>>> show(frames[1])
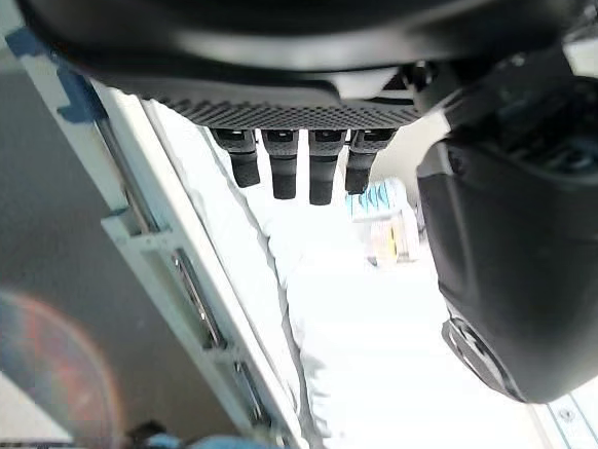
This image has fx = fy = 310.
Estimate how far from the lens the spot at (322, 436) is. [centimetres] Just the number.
47.5
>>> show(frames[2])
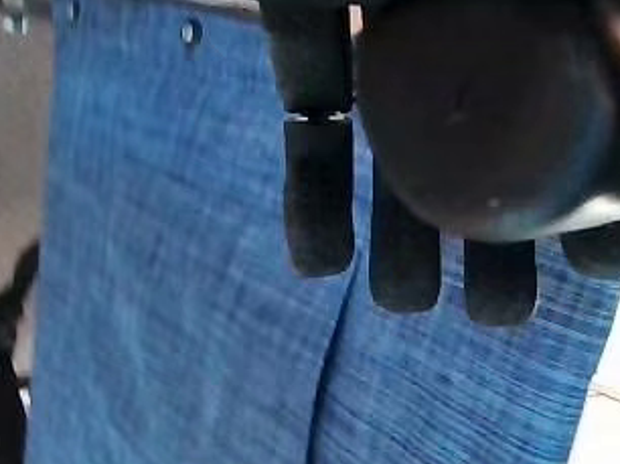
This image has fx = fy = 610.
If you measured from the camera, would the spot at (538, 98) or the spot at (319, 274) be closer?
spot at (538, 98)
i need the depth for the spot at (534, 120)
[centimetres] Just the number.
6.0
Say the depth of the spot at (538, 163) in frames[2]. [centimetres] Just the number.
6.1
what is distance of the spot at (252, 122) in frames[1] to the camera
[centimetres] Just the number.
8.0
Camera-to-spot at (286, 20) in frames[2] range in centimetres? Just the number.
11.2
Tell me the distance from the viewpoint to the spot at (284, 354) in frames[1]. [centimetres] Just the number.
43.3
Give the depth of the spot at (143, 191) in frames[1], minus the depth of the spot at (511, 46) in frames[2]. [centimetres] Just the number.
25.4
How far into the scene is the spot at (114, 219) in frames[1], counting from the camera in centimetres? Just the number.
34.9
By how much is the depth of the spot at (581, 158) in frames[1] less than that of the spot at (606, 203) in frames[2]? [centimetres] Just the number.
2.1
